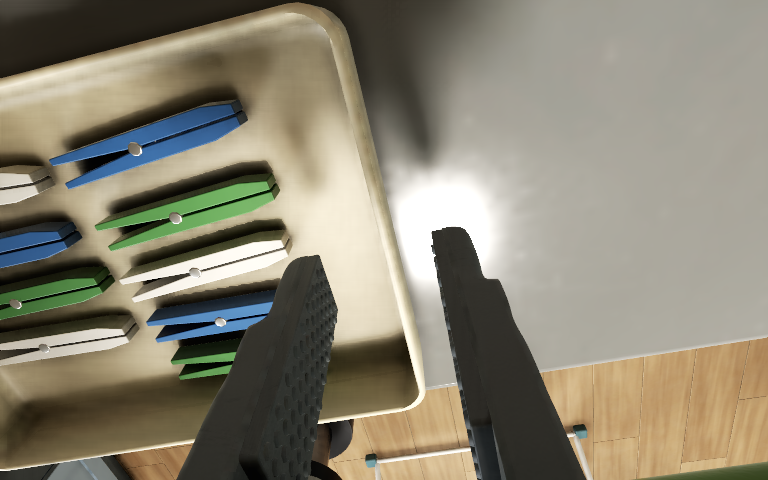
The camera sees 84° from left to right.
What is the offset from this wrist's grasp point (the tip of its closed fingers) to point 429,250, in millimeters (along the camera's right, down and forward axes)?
(21, 0, 44)

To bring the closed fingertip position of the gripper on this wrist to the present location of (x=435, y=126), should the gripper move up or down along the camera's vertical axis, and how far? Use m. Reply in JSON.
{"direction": "up", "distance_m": 0.048}

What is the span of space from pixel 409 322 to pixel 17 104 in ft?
0.552

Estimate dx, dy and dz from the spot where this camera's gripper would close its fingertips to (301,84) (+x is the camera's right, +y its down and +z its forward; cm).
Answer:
(-3.0, -6.1, 1.0)

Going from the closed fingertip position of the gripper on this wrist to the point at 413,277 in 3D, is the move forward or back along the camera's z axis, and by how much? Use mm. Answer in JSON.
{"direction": "forward", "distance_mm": 50}

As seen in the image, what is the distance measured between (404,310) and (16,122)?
0.540 ft

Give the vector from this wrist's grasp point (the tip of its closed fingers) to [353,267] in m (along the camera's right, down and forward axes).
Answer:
(-0.013, 0.008, 0.045)

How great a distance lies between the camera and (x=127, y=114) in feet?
0.531

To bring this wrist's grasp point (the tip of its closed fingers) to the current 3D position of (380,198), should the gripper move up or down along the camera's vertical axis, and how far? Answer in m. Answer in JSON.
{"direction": "up", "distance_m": 0.019}

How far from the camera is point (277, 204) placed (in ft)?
0.583

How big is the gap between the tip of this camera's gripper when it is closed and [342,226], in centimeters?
4.1

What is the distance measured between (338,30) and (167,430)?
0.194m

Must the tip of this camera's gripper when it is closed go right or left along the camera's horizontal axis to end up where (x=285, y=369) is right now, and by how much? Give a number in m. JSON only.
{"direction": "left", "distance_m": 0.020}

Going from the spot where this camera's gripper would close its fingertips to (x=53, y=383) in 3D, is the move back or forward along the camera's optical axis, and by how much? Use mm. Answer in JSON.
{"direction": "forward", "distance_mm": 78}

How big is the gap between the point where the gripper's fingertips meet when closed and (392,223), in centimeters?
3.3

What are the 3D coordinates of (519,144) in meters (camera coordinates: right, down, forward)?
(0.053, -0.038, 0.168)

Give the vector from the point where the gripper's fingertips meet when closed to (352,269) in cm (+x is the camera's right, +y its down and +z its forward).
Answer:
(-1.4, 0.9, 4.5)

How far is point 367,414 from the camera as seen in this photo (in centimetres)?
18.7

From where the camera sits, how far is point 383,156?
171 mm

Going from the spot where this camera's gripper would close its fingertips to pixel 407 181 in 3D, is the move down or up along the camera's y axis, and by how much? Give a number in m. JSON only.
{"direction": "up", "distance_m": 0.029}
